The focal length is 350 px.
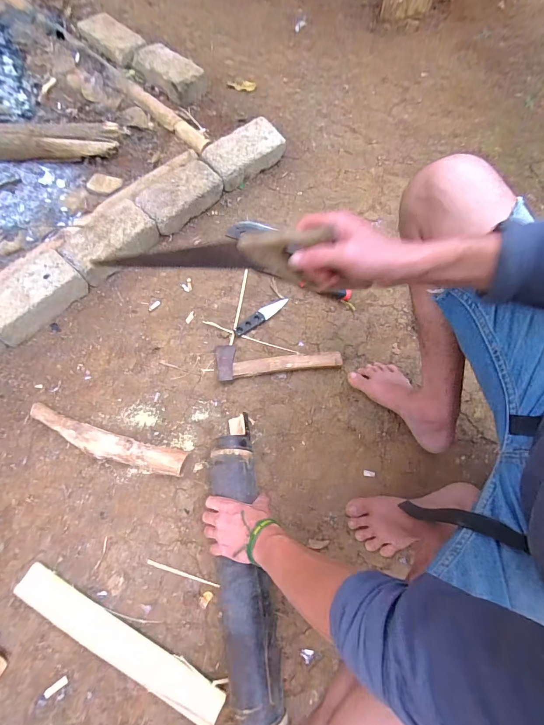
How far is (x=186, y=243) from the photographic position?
88.7cm

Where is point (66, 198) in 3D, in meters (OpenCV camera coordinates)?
(-0.511, -0.407, 0.860)

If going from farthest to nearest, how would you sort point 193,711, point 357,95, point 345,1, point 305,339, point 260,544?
point 345,1 > point 357,95 > point 305,339 > point 193,711 > point 260,544

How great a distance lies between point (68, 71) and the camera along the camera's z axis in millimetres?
1014

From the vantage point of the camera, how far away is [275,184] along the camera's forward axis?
37.45 inches

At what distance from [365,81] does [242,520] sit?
1.33 meters

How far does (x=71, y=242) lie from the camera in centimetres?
80.1

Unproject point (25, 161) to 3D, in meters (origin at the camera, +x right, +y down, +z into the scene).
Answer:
(-0.629, -0.512, 0.883)

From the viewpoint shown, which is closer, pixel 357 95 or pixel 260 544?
pixel 260 544

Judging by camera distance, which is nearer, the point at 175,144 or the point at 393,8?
the point at 175,144

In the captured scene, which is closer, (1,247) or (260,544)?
(260,544)

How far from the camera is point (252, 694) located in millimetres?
500

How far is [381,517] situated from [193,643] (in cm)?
38.3

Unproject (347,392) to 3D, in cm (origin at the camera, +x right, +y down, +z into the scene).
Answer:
(16.3, 6.4, 74.6)

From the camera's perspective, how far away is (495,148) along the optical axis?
1027 millimetres

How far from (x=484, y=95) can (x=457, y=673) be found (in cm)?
149.5

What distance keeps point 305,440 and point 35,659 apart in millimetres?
586

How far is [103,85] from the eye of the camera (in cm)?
99.9

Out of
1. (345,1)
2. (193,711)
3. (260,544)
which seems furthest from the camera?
(345,1)

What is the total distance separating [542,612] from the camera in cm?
33.5

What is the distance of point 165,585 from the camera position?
616 millimetres

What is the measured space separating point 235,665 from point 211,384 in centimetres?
47.3

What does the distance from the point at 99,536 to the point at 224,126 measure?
1.09 m
